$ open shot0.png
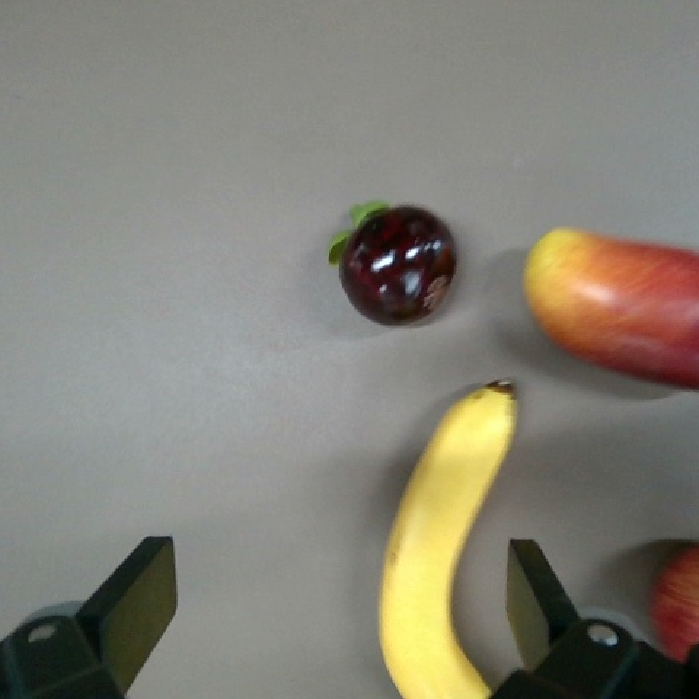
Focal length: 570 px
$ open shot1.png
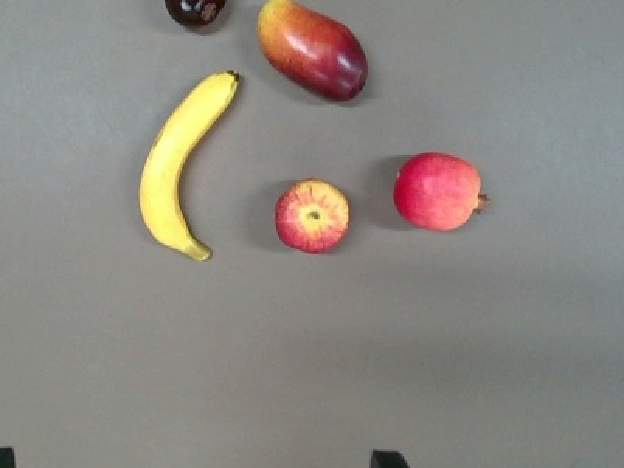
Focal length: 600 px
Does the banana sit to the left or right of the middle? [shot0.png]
right
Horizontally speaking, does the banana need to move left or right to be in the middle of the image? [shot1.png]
right
